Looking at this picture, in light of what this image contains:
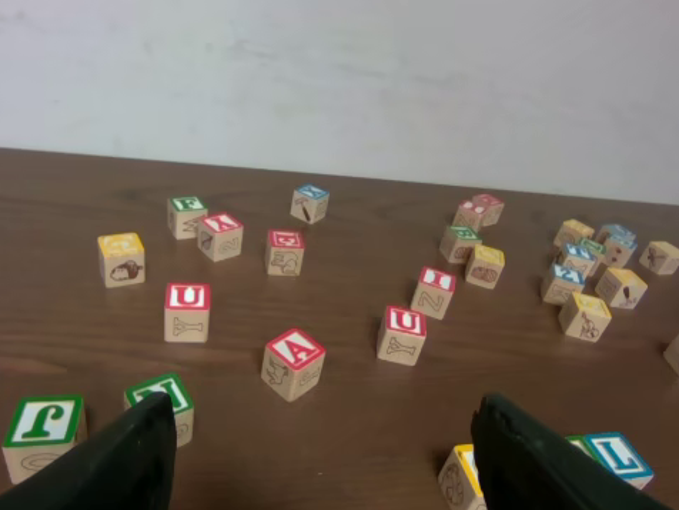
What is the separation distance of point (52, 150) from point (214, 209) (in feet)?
0.76

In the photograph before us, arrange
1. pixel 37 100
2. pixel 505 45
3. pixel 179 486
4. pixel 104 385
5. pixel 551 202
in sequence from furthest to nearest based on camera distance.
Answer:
pixel 551 202 → pixel 505 45 → pixel 37 100 → pixel 104 385 → pixel 179 486

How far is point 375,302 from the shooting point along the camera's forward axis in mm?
415

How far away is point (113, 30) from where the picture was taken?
49.4 centimetres

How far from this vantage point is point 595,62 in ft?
2.15

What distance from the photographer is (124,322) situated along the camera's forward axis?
1.087 feet

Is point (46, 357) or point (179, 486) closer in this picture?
point (179, 486)

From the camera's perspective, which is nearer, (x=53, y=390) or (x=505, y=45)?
(x=53, y=390)

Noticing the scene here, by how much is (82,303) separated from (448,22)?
20.45 inches

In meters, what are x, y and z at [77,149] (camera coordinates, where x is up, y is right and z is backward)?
(0.129, -0.320, -0.551)

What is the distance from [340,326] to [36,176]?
14.63 inches

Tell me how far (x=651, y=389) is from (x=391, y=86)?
1.434 ft

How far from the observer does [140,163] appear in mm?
559

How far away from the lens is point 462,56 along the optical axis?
1.987 ft

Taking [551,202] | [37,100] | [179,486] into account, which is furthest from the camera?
[551,202]

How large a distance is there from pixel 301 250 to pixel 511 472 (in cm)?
34.2

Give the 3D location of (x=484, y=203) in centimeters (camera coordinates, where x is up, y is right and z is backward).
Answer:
(6.4, 18.1, -58.9)

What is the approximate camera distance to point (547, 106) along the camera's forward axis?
0.68 meters

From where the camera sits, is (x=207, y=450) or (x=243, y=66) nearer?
(x=207, y=450)

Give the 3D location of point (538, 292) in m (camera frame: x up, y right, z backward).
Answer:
(-0.039, 0.206, -0.488)

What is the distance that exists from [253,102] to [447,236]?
0.29 metres

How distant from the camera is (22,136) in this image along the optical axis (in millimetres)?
528

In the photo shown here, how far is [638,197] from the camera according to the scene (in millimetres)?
821
